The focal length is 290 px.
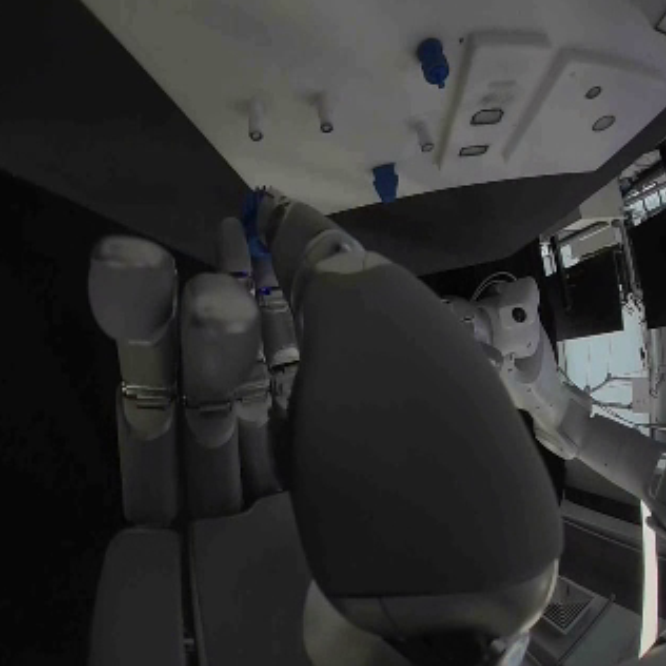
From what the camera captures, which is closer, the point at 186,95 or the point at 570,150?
the point at 186,95

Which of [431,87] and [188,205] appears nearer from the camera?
[431,87]

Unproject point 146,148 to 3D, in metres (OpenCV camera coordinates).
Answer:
(-0.123, -0.096, 0.145)

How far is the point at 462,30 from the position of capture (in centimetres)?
10.3

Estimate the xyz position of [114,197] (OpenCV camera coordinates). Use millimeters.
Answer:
(-178, -87, 178)

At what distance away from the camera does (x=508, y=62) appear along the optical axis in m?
0.112

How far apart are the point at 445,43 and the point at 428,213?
0.234m

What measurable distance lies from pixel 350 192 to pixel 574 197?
354mm

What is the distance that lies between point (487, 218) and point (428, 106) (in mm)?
274

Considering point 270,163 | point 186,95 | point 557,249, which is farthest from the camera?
point 557,249

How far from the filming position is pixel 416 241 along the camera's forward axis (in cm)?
43.0

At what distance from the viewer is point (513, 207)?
1.111 feet

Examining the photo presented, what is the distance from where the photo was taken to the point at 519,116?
16.1 cm

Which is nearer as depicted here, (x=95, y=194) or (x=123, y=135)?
(x=123, y=135)

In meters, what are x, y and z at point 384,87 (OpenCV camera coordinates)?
(0.031, -0.116, 0.140)

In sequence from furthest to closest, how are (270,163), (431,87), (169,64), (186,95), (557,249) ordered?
1. (557,249)
2. (270,163)
3. (431,87)
4. (186,95)
5. (169,64)

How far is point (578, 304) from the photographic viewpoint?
120.9 centimetres

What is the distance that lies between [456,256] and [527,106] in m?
0.422

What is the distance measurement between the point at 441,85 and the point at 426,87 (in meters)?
0.030

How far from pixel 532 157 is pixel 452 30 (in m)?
0.169

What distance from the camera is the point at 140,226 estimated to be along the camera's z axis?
0.232m

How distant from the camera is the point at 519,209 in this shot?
1.140 ft

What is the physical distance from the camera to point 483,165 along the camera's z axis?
0.748 feet
